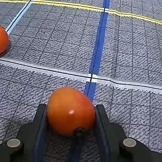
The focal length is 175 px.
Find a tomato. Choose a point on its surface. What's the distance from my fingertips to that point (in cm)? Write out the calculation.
Where the fingertips would meet: pixel (71, 113), depth ≈ 12.9 cm
Tomato: pixel (71, 110), depth ≈ 10.0 cm
Ahead = object depth − fingertip depth = 10.0 − 12.9 = -2.9 cm
Right of the fingertips ≈ 0.0 cm
Down from the fingertips ≈ -1.0 cm
Straight-line distance = √(ahead² + right² + down²) = √((-2.9)² + 0.0² + (-1.0)²) = 3.1 cm
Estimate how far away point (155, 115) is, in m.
0.125
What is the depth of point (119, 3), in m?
0.231
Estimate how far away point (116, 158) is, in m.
0.069
